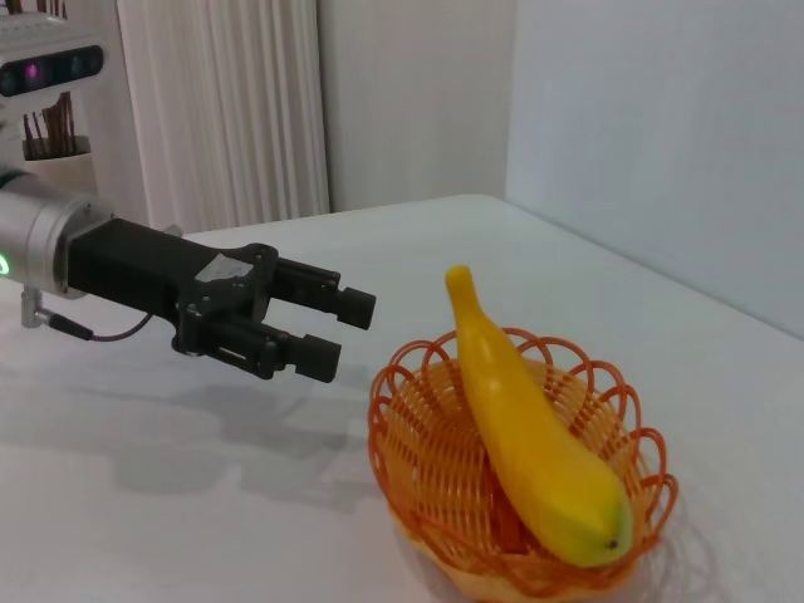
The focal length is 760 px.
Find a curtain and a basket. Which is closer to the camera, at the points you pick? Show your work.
Curtain: at (228, 106), depth ≈ 172.8 cm
Basket: at (440, 478), depth ≈ 35.5 cm
Comparison: 35.5 < 172.8
Closer to the camera: basket
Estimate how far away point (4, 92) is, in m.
0.339
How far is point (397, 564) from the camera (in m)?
0.320
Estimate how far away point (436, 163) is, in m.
1.386
